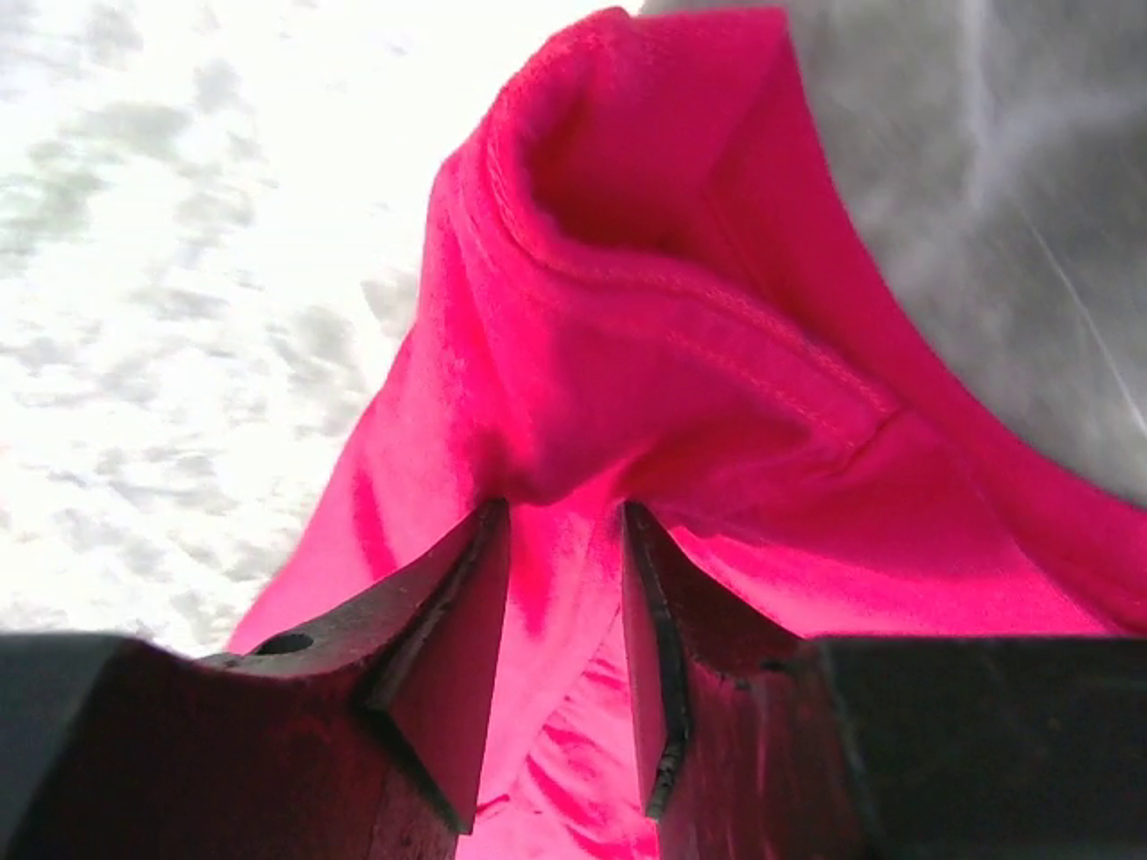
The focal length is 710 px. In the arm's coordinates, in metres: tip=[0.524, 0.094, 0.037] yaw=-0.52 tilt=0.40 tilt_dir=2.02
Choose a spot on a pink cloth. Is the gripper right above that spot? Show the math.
Pink cloth: pixel (664, 323)
Spot straight below the gripper: (567, 505)
Error right in the image: about 0.018 m
Error up in the image: about 0.045 m
Image right, in the arm's axes = (cos(yaw), sin(yaw)) = (cos(-0.52), sin(-0.52)) = (0.868, -0.497)
Image up, in the arm's axes = (-sin(yaw), cos(yaw)) = (0.497, 0.868)
Move = error right * image right + error up * image up = 0.018 * (0.868, -0.497) + 0.045 * (0.497, 0.868) = (0.038, 0.030) m
Goal = tip + move = (0.524, 0.094) + (0.038, 0.030) = (0.562, 0.124) m
Length of the move = sqrt(0.038^2 + 0.030^2) = 0.048 m
Lined up (within 0.02 m)? 0.048 >= 0.02, so no
